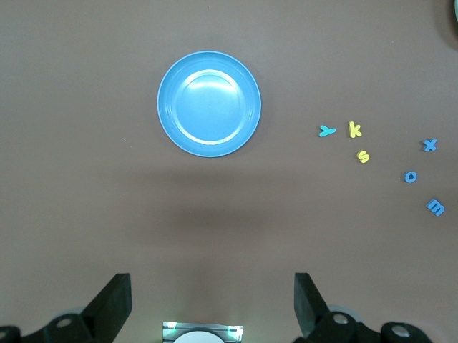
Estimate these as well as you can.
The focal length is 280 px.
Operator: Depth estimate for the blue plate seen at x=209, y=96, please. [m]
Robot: 0.541
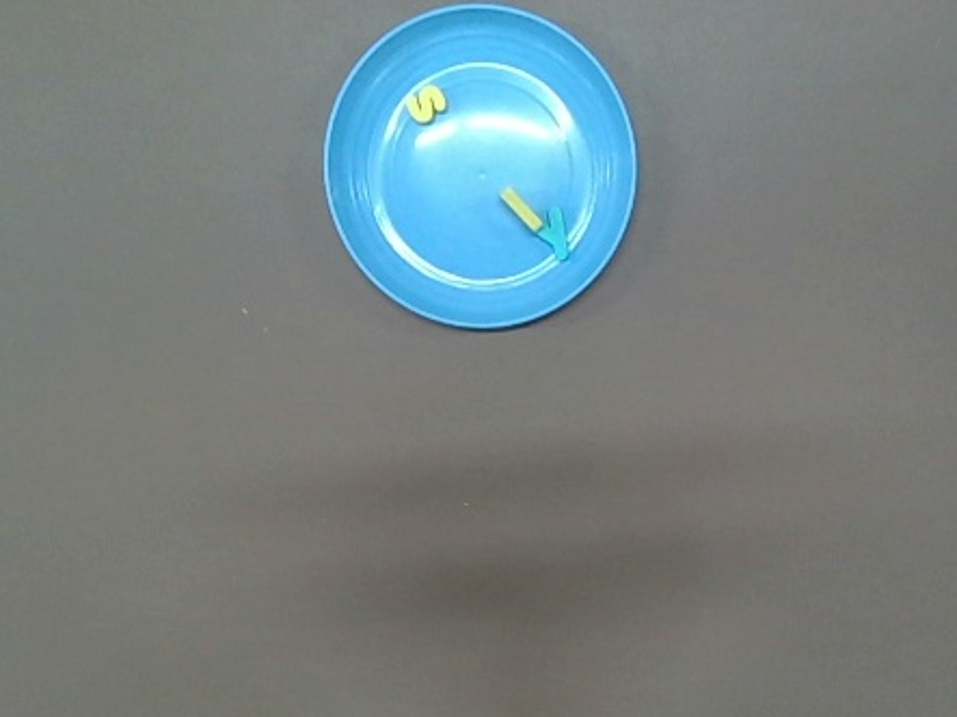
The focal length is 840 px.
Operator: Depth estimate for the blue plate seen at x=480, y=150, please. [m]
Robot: 0.543
